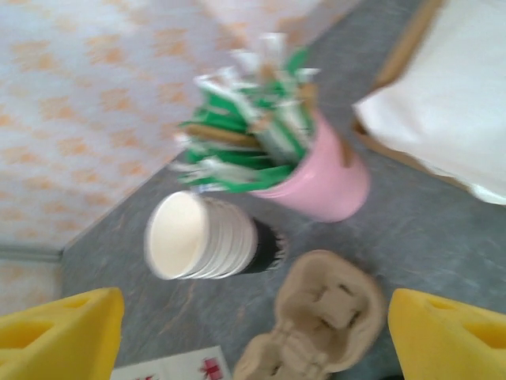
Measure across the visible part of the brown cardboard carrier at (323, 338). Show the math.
Physical size ~ 10.2 cm
Edge pixels: (274, 310), (360, 359)
Apparent size = sqrt((360 - 274)**2 + (359 - 310)**2) = 99 px
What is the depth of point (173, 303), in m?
0.54
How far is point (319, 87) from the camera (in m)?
0.48
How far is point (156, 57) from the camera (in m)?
0.48
